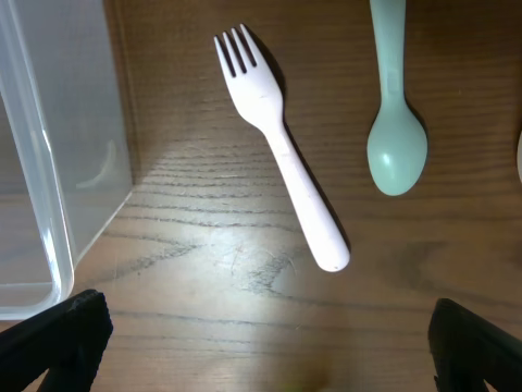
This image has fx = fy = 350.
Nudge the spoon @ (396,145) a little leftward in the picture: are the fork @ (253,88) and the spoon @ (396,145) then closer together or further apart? Closer together.
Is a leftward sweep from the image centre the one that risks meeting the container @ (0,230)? Yes.
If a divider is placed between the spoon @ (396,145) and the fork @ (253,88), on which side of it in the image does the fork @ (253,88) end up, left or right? Left.
